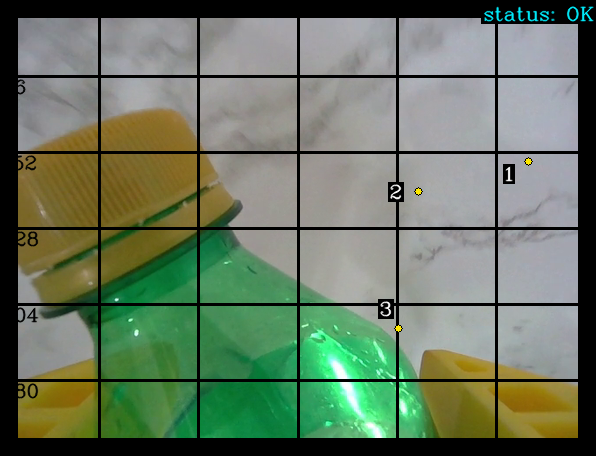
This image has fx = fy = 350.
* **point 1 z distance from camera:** 6.7 inches
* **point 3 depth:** 7.1 inches
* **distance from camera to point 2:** 6.9 inches
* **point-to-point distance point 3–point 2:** 2.8 inches
